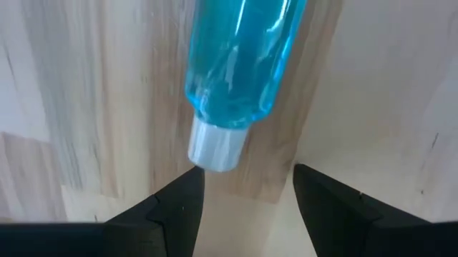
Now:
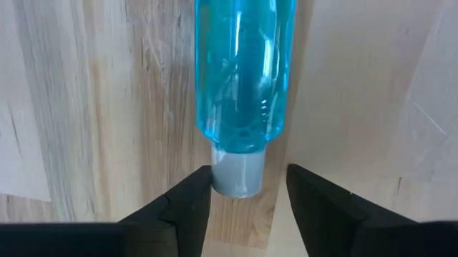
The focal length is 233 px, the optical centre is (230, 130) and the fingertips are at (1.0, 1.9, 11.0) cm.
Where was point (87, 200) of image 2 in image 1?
[90, 146]
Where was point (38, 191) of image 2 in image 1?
[37, 132]
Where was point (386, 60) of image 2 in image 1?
out of view
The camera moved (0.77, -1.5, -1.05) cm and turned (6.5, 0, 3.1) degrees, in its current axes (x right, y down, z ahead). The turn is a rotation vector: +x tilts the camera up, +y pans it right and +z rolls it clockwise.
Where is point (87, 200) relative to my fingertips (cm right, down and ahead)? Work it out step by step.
Match in image 1: (90, 146)
Lens distortion: small, but the shift is too small to rely on once the turn is undone
Depth by eye ≈ 13.4 cm
Right of the camera = (x - centre x) × depth / focal length = (87 - 230) × 13.4 / 233 = -8.2 cm
Down from the camera = (y - centre y) × depth / focal length = (200 - 130) × 13.4 / 233 = 4.0 cm
From the fingertips = (right, down, depth) - fingertips = (-8.2, 4.0, 13.4) - (1.0, 1.9, 11.0) = (-9.2, 2.1, 2.4) cm
Between the fingers? no
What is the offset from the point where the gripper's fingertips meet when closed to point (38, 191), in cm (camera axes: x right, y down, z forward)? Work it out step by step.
Match in image 1: (37, 132)
Lens distortion: small
Without the rotation = (37, 132) rotated by (-6.5, 0, -3.1) degrees = (36, 169)
Shift in y = 169 - 191 = -22 px
Pixels from centre = 169 - 130 = 39 px
Depth = (focal length × move down - pixels from centre × move ahead) / shift = (233 × (-1.5) - 39 × (-1.05)) / (-22) = (-349.5 - (-40.95)) / (-22) = -308.55 / (-22) = 14.0 cm
Right of the camera ≈ -11.7 cm
Down from the camera ≈ 3.7 cm
From the fingertips = (right, down, depth) - fingertips = (-11.7, 3.7, 14.0) - (1.0, 1.9, 11.0) = (-12.7, 1.8, 3.0) cm
Between the fingers? no
